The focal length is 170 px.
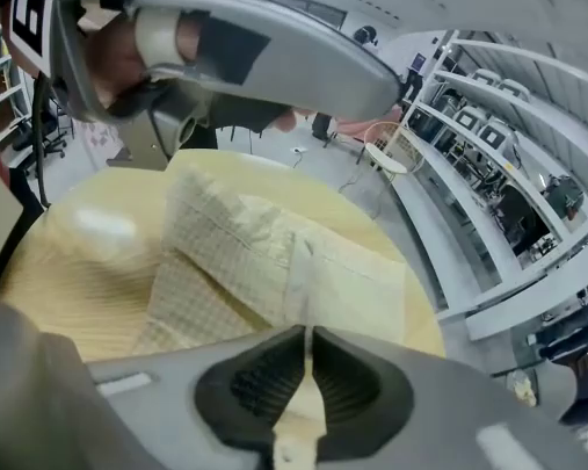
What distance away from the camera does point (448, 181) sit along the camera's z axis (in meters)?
1.050

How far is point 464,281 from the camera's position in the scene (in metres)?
1.061

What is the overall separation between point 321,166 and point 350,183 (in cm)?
37.6

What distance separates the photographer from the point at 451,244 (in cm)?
130.9

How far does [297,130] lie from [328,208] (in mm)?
2550

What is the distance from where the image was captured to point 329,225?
24.2 centimetres

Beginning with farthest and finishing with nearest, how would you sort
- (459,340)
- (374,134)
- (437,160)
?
(374,134) > (437,160) > (459,340)

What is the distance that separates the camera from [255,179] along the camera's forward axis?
263 millimetres

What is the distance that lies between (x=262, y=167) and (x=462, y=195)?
4.947 ft

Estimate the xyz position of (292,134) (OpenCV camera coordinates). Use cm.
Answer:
(-3.5, -138.8, 222.0)

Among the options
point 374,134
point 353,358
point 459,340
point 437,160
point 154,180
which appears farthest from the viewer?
point 374,134

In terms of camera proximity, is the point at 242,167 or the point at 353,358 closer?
the point at 353,358

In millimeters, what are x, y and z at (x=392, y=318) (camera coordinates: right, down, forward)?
(112, 97, 170)

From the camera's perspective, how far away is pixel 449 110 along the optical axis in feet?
3.698

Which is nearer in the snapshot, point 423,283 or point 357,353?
point 357,353

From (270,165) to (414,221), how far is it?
1.591 m

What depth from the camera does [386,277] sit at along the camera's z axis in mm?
198

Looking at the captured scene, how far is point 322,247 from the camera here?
0.206 meters

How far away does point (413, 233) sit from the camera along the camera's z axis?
4.973 feet

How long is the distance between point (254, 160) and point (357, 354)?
31.0cm

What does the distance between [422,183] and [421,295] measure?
243.5 centimetres

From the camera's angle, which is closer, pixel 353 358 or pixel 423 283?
pixel 353 358

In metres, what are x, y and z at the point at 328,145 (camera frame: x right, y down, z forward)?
(0.474, -1.268, 2.282)
